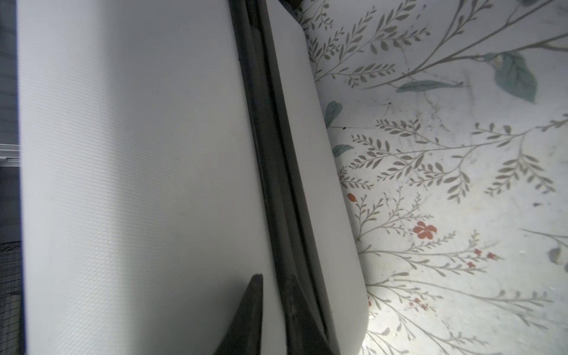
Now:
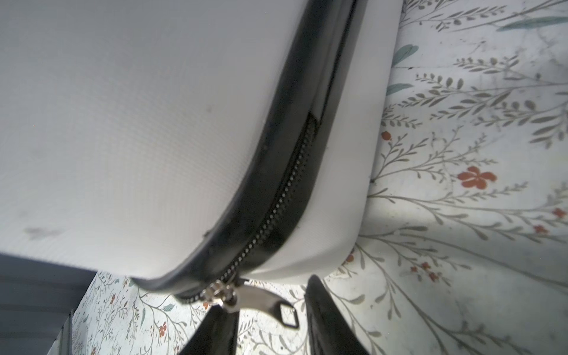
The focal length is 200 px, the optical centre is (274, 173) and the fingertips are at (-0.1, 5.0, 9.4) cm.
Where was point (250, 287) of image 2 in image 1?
out of view
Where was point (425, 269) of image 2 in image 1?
[418, 302]
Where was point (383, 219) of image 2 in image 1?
[378, 270]
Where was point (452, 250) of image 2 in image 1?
[428, 287]
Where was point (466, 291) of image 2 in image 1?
[445, 313]
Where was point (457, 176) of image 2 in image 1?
[413, 230]
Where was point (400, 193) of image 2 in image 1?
[381, 248]
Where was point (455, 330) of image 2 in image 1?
[448, 339]
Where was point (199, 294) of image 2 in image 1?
out of view
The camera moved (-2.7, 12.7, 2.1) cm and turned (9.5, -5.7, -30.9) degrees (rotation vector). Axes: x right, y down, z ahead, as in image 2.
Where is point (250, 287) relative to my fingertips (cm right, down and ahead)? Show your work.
Same point in image 1: out of view, so can't triangulate
Depth by eye ≈ 9.2 cm
Right of the camera ≈ -1.1 cm
Down from the camera ≈ 4.9 cm
From the fingertips = (right, down, depth) - fingertips = (-1.1, 4.9, 9.2) - (-0.1, 5.0, 9.4) = (-1.0, -0.1, -0.2) cm
Would closing now pinch that exact spot? yes
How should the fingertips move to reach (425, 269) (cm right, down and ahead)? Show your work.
Same point in image 1: (418, 302)
Lens distortion: small
Corrected for the turn = (418, 302) rotated by (-9.5, 5.7, 30.9) degrees = (357, 446)
Disparity in y = 446 - 269 = 177 px
Pixels from centre = 446 - 173 = 273 px
Depth = (focal length * move down - pixels from centre * move ahead) / disparity = (200 * 12.7 - 273 * 2.1) / 177 = (2540 - 573.3) / 177 = 1966.7 / 177 = 11.1 cm
Right of the camera ≈ 8.5 cm
Down from the camera ≈ 5.0 cm
From the fingertips = (right, down, depth) - fingertips = (8.5, 5.0, 11.1) - (-0.1, 5.0, 9.4) = (8.6, 0.0, 1.7) cm
Would closing now pinch that exact spot? no
